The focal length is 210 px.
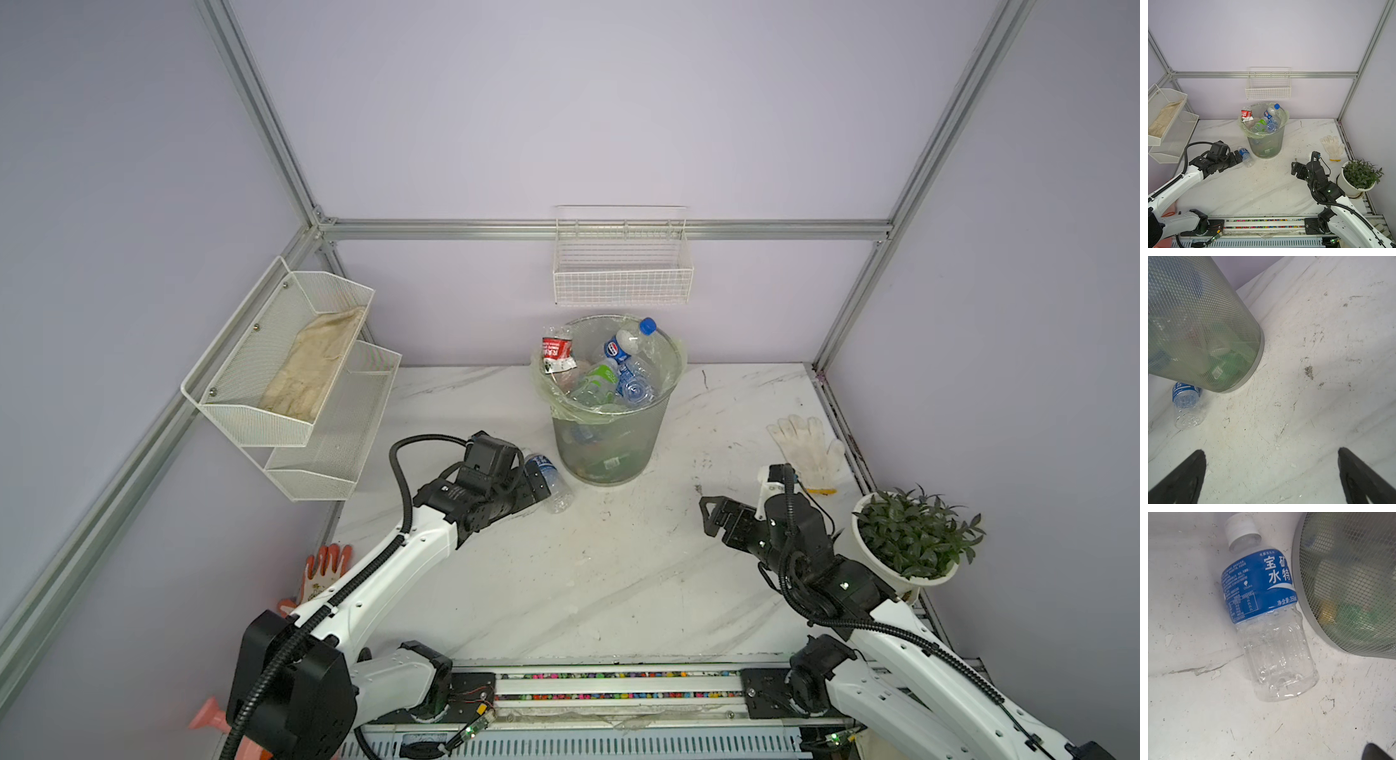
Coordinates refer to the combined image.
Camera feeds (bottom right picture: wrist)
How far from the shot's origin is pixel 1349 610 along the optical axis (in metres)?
0.216

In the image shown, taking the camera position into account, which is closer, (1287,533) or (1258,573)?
(1258,573)

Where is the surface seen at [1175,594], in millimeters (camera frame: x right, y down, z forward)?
(-92, -37, 196)

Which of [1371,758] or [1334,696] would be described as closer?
[1371,758]

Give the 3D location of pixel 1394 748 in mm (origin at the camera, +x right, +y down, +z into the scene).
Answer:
(184, 159, 342)

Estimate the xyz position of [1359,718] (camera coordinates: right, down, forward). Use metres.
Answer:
(0.119, 0.106, 0.308)

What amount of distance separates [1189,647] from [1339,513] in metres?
0.178

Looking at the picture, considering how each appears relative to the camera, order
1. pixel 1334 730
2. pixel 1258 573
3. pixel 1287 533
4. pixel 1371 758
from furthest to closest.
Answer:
1. pixel 1334 730
2. pixel 1287 533
3. pixel 1258 573
4. pixel 1371 758

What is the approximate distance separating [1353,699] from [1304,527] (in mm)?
216

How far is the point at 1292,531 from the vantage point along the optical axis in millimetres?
262

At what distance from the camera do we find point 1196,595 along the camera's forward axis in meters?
0.205

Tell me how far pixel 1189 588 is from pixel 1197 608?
1.9 cm

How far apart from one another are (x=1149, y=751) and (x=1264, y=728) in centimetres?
11.3

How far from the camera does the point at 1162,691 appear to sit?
190 millimetres

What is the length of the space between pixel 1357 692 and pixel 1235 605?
0.709 feet

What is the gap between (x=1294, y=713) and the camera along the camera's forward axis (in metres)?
0.257

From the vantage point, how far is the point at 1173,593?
195mm

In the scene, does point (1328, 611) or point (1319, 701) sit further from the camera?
point (1319, 701)

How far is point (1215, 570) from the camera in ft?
0.704

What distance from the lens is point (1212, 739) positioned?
21.1 cm

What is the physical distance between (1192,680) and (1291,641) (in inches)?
3.95

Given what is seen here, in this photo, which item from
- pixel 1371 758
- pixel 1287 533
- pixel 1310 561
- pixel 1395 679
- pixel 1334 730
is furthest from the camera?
pixel 1395 679

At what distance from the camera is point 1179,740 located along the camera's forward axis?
0.196 meters
